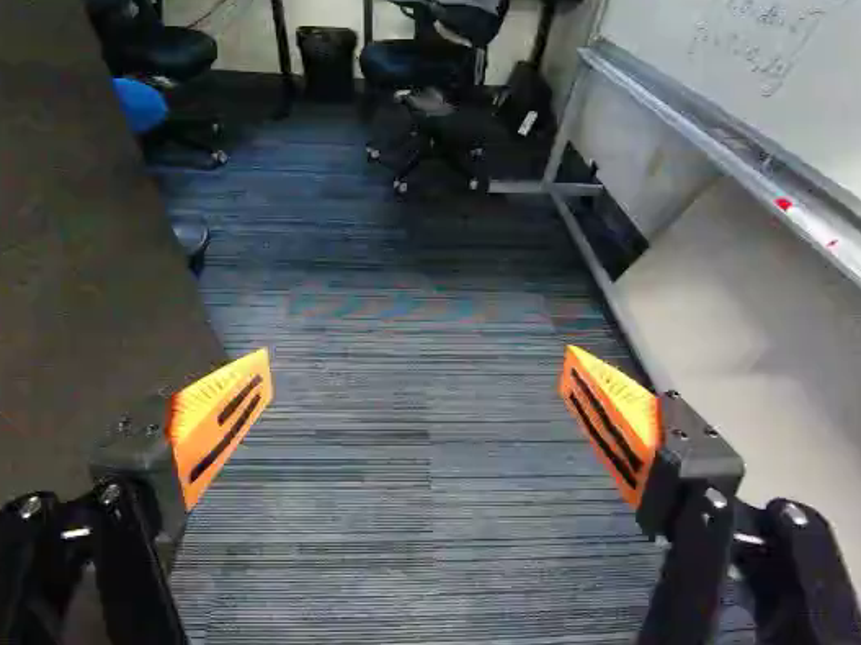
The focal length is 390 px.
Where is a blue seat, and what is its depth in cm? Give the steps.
Pixel: (138, 105)
Opposite edges: (132, 78), (153, 127)
Size in pixels = sqrt((153 - 132)^2 + (127 - 78)^2) = 53 px
Real size ≈ 15.3 cm
Distance from the camera = focal length * real size / size in pixels = 390 * 15.3 / 53 = 112.6 cm
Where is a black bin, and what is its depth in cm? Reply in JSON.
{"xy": [327, 59], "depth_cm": 244.7}
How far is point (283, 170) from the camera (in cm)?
195.9
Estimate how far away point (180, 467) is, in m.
0.121
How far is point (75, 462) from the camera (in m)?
0.533
